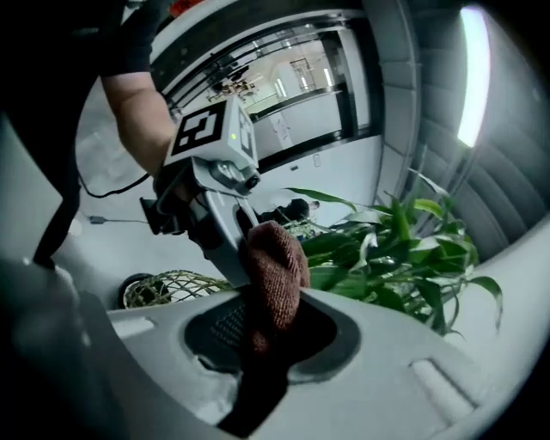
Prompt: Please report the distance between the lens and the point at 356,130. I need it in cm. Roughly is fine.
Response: The point at 356,130 sits about 185 cm away.

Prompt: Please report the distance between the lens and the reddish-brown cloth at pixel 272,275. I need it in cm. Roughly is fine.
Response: The reddish-brown cloth at pixel 272,275 sits about 8 cm away.

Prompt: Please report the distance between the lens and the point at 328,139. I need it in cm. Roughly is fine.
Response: The point at 328,139 sits about 211 cm away.

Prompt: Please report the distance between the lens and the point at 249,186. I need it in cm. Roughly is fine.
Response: The point at 249,186 sits about 15 cm away.

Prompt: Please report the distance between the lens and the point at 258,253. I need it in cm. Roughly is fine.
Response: The point at 258,253 sits about 9 cm away.

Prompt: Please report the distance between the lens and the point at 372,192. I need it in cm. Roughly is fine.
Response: The point at 372,192 sits about 292 cm away.

